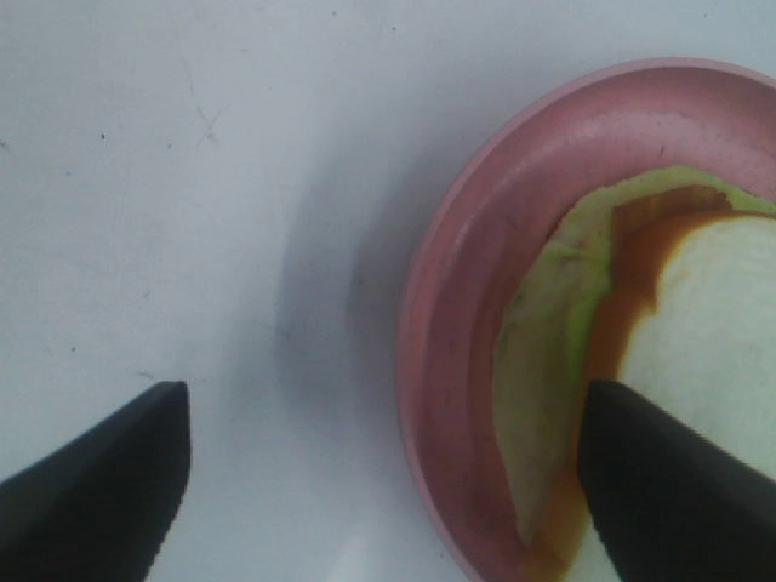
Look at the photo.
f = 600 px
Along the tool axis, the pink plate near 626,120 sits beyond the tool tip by 12.5 cm.
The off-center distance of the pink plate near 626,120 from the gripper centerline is 9.0 cm right.
